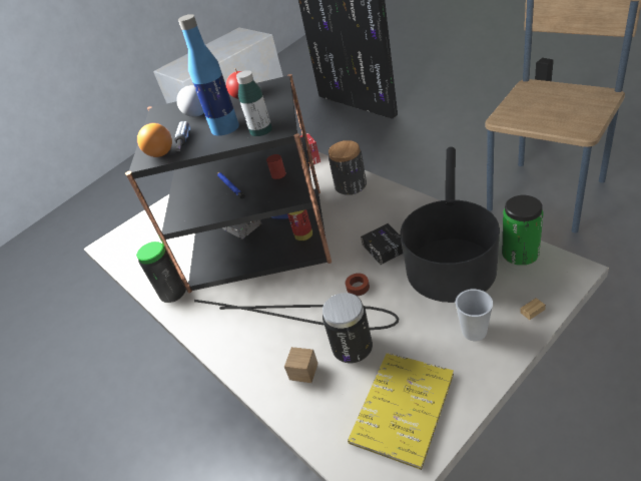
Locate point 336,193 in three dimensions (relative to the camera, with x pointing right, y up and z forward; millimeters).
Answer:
(43, 128, 1467)

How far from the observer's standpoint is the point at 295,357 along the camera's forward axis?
1024 millimetres

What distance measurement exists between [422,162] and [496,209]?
1.812ft

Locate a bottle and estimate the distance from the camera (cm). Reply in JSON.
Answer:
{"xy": [208, 80], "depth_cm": 102.6}

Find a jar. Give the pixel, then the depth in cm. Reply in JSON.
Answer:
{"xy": [522, 229], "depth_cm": 107.4}

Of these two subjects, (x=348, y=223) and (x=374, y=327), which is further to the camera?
(x=348, y=223)

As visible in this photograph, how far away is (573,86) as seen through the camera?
228.8 centimetres

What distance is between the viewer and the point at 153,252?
46.94 inches

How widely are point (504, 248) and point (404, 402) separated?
16.32 inches

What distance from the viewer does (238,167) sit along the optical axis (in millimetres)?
1317

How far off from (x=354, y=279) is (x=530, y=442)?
923mm

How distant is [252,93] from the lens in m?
1.01

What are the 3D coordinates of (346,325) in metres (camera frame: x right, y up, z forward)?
(0.046, -0.153, 0.968)

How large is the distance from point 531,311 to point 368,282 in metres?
0.34

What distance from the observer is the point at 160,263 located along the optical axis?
1194mm

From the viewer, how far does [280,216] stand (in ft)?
4.61

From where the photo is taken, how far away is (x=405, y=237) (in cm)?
116.5

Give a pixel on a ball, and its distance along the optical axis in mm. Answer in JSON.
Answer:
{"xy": [154, 140], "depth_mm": 1041}

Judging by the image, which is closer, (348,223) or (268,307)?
(268,307)

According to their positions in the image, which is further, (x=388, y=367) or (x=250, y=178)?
(x=250, y=178)
